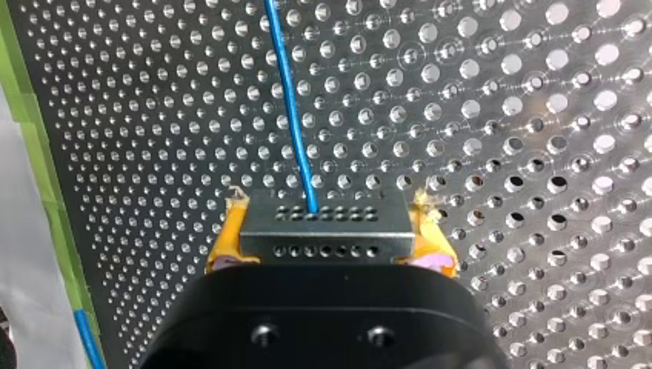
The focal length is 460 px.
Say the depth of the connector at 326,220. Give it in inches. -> I'd estimate 4.4 inches.
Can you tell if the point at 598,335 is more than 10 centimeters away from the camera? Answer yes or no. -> yes
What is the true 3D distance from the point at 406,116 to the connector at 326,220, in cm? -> It comes to 16.1 centimeters.
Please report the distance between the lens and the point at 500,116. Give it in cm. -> Roughly 23.4 centimeters from the viewpoint.
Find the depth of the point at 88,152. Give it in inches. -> 16.4 inches.
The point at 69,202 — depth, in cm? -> Depth: 45.1 centimeters.
